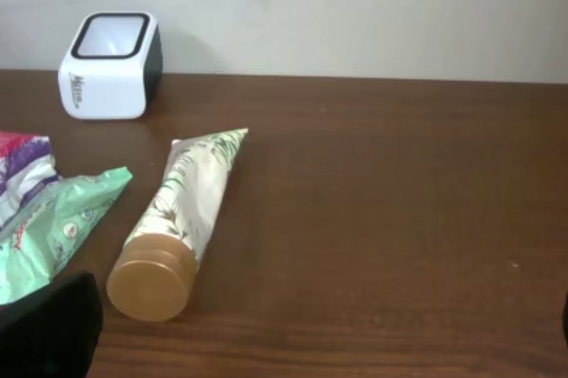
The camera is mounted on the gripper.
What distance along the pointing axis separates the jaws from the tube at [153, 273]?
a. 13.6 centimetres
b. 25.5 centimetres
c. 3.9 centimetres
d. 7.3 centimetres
a.
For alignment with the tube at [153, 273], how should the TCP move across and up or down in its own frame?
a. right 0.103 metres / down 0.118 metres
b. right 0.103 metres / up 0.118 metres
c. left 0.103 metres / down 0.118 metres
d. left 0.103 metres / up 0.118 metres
c.
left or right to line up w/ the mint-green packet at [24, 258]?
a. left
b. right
a.
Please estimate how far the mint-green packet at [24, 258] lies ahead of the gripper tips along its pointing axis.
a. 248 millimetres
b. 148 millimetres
b.
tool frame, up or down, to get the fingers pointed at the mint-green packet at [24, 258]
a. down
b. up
a.
